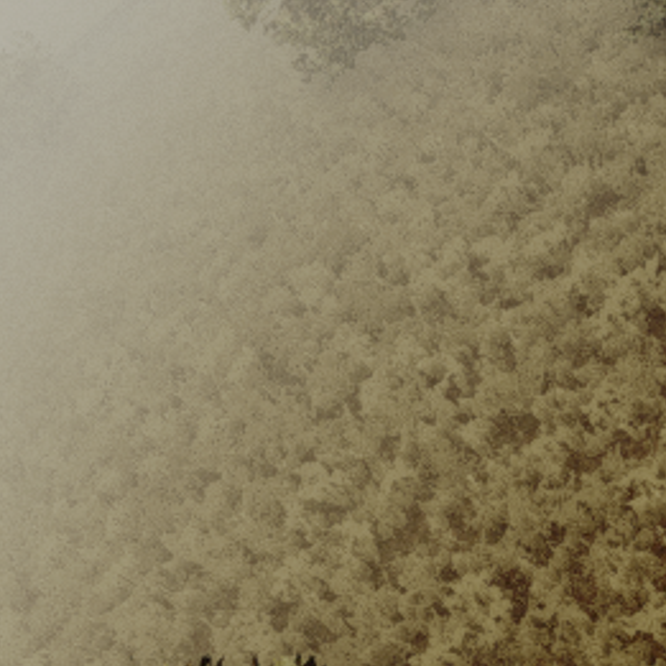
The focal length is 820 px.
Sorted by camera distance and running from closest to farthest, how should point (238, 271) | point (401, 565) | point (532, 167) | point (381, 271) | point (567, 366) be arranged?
point (401, 565) < point (567, 366) < point (532, 167) < point (381, 271) < point (238, 271)

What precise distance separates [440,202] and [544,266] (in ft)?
8.77

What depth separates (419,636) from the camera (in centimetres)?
845

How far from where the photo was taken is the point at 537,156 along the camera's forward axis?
12.3 meters

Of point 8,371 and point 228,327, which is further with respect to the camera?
point 8,371

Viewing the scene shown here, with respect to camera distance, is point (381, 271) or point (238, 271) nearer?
point (381, 271)

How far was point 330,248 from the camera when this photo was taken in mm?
13832

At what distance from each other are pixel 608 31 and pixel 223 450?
882cm

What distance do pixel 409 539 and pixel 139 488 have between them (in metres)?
4.70

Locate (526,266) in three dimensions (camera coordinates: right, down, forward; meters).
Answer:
(2.45, -0.84, 10.81)

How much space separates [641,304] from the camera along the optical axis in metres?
9.36

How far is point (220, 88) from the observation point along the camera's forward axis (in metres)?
22.6

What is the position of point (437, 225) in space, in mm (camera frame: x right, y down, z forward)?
(1564, -1646, 12908)

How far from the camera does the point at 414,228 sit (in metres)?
12.9

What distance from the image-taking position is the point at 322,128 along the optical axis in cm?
1685

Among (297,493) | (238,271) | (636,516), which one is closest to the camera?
(636,516)

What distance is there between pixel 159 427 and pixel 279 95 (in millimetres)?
9765

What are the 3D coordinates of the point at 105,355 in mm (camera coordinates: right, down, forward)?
(-4702, 486, 16366)

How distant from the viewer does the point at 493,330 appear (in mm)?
10320

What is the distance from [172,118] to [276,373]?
40.5 feet

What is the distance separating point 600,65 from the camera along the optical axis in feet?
39.3

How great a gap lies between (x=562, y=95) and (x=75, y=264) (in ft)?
43.7

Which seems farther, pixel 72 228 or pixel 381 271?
pixel 72 228
